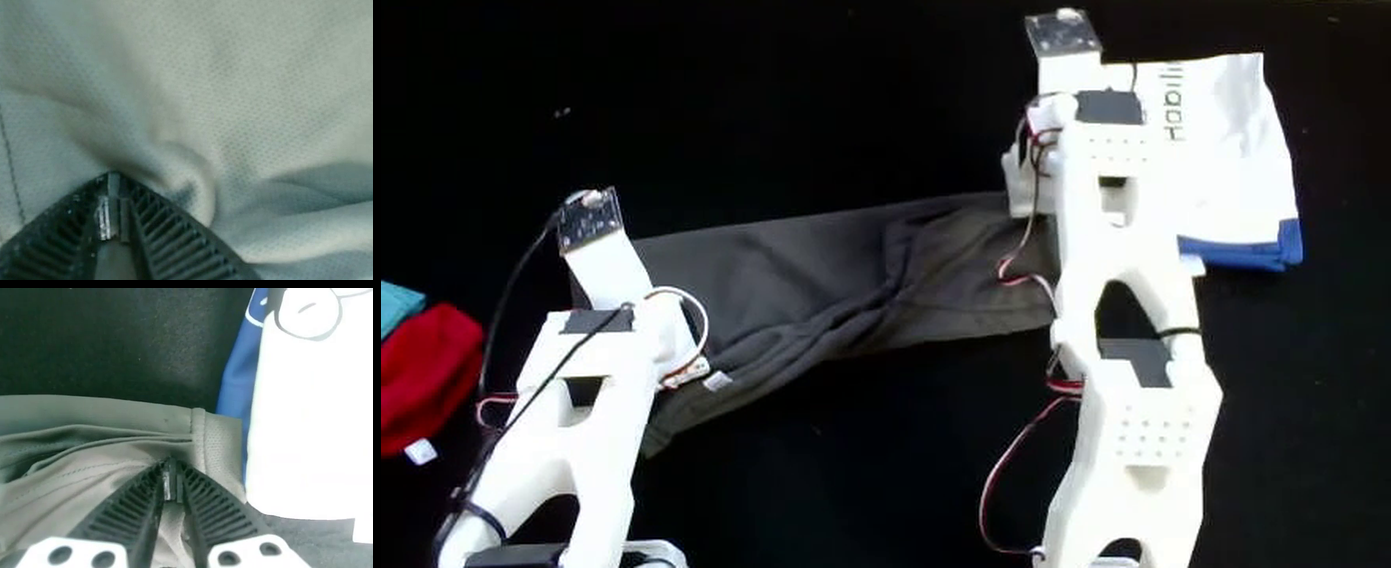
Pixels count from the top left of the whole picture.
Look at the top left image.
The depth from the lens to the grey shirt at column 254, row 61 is 13.0 cm.
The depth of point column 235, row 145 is 13.4 cm.
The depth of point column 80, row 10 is 11.3 cm.
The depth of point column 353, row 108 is 14.3 cm.
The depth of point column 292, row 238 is 13.9 cm.
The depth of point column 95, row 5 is 11.4 cm.
